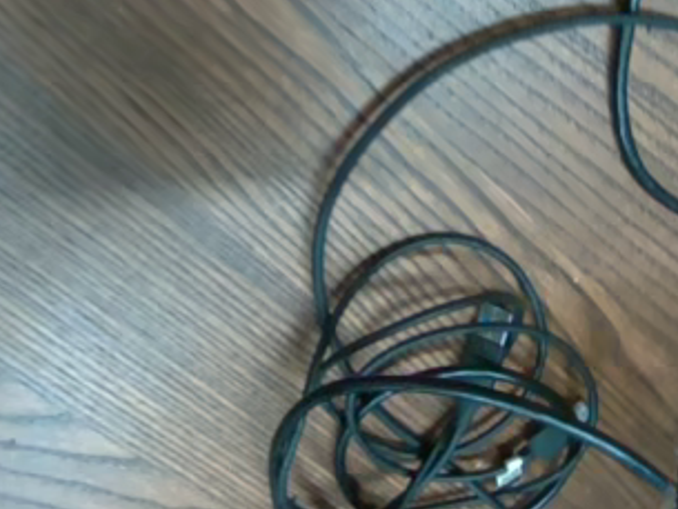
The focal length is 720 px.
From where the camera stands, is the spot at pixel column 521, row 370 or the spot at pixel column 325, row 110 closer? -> Closer: the spot at pixel column 325, row 110
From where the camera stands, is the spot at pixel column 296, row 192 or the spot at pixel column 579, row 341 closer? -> Closer: the spot at pixel column 296, row 192
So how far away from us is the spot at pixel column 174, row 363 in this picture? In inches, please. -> Close to 10.3in.
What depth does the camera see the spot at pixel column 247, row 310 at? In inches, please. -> 10.1in or so.
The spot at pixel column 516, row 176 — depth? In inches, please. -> I'd estimate 9.8in.
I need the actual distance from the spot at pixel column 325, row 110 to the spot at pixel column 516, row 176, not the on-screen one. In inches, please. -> About 2.8in.
